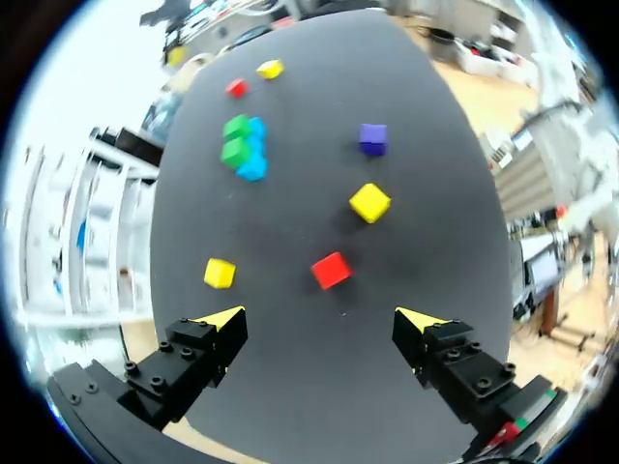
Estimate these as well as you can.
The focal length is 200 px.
**Out of the surface at x=452, y=153 and the surface at x=291, y=104, which is closer in?**
the surface at x=452, y=153

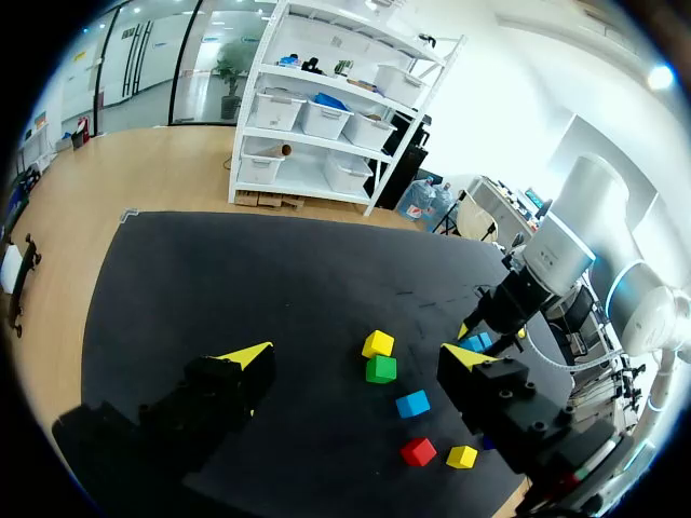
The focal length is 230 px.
**Out of the surface at x=321, y=354 and the surface at x=319, y=92, which is closer in?**
the surface at x=321, y=354

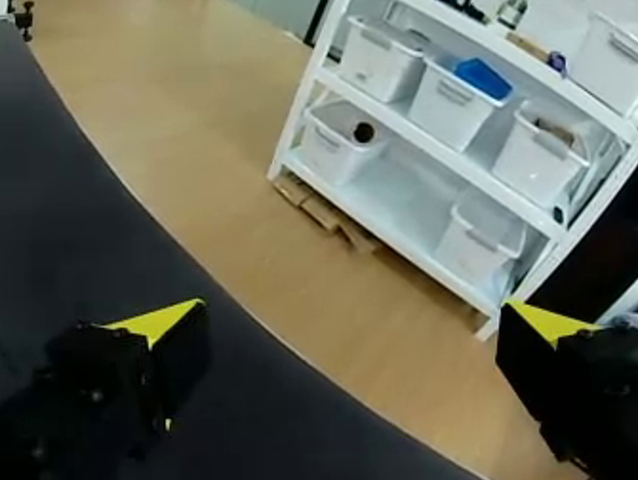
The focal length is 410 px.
**Out of the surface at x=326, y=437 and the surface at x=475, y=416, which is closer in?**
the surface at x=326, y=437

